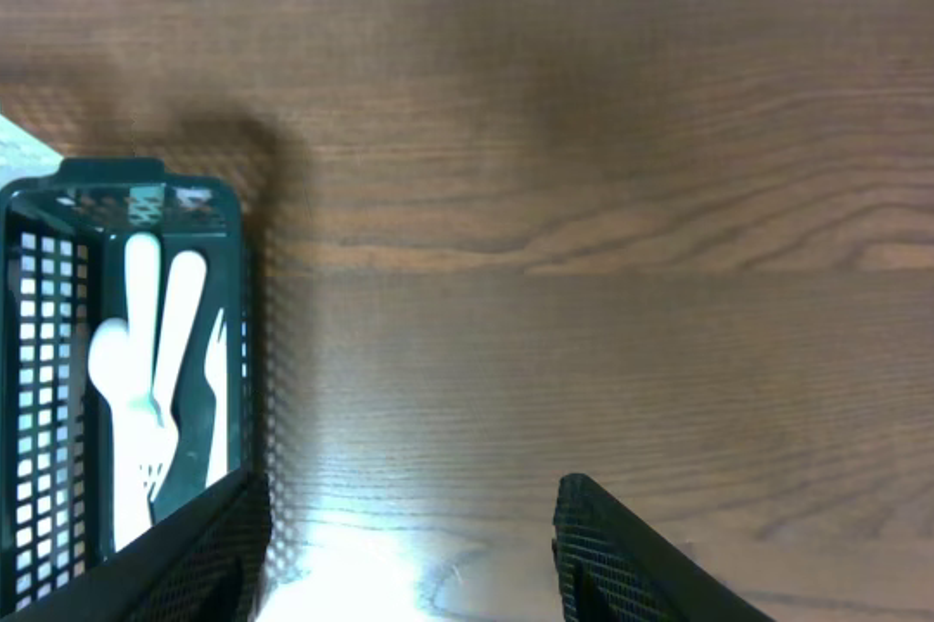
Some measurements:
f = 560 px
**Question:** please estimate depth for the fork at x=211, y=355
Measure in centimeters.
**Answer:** It's about 36.0 cm away.

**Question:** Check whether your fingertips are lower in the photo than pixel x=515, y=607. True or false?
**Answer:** False.

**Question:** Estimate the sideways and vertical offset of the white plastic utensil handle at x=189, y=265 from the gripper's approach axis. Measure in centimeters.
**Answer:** It's 14.2 cm to the left and 5.3 cm down.

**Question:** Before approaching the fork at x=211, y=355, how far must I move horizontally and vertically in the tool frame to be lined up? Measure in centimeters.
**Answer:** Aligning the claw with the fork at x=211, y=355 in the gripper's frame takes 12.8 cm to the left and 10.6 cm down.

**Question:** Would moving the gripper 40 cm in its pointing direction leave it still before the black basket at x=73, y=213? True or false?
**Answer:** false

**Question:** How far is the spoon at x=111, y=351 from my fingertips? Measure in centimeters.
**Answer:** I estimate 31.6 cm.

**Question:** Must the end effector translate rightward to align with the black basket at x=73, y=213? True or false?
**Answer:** false

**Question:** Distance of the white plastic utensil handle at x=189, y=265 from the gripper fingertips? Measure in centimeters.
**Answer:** roughly 30.6 cm

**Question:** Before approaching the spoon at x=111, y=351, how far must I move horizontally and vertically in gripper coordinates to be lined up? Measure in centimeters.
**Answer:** In gripper coordinates, pointing the fingers straight at the spoon at x=111, y=351 calls for a shift of 18.7 cm to the left and 9.9 cm down.

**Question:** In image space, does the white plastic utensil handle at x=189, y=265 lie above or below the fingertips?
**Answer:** The white plastic utensil handle at x=189, y=265 appears above the fingertips in the photo.

